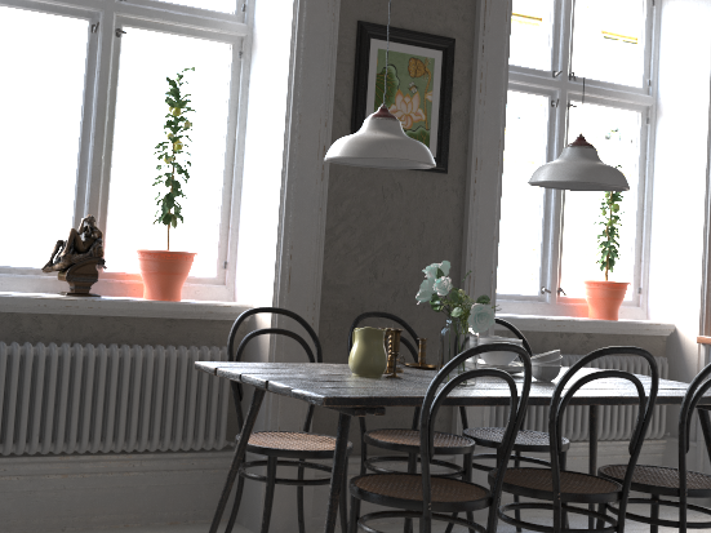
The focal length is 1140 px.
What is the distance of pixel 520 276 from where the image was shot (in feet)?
34.6

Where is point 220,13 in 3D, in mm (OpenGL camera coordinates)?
(-599, 1118, -4970)

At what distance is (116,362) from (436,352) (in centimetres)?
147

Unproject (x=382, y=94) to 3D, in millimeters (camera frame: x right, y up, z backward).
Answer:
(118, 750, -4962)

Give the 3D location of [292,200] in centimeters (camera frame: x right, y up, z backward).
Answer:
(-26, 27, -472)

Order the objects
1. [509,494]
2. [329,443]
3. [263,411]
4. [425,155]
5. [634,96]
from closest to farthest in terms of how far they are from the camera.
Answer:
[425,155] < [329,443] < [263,411] < [509,494] < [634,96]

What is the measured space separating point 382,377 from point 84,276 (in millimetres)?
1324

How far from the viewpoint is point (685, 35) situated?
20.3 feet

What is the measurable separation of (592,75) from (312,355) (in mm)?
7183

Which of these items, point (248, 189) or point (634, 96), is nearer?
point (248, 189)

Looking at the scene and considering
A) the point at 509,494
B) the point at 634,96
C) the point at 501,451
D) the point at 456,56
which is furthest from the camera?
the point at 634,96

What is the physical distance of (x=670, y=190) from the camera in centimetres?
625

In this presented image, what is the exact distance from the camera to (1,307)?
4.31 m

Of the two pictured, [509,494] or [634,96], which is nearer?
[509,494]

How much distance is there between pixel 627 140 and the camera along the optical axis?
1119cm

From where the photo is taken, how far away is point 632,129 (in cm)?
1122

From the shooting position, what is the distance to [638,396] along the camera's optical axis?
3.97 metres

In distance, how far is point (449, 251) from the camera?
519 centimetres

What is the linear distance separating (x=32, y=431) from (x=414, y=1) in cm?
244

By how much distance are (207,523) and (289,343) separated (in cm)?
82

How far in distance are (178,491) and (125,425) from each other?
0.38 meters

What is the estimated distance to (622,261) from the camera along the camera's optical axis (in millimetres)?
11199

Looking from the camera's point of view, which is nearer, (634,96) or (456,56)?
(456,56)
